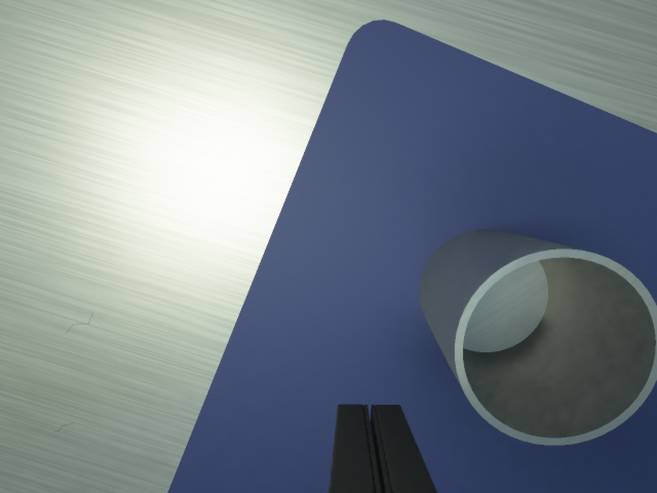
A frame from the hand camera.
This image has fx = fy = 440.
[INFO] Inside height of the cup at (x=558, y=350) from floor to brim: 2.5 inches
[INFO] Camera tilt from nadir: 8 degrees
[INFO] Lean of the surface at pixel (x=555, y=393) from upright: 1 degree
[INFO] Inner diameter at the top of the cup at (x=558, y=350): 2.1 inches
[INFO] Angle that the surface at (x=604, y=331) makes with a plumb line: 1 degree
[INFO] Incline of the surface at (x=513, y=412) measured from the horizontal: 90 degrees
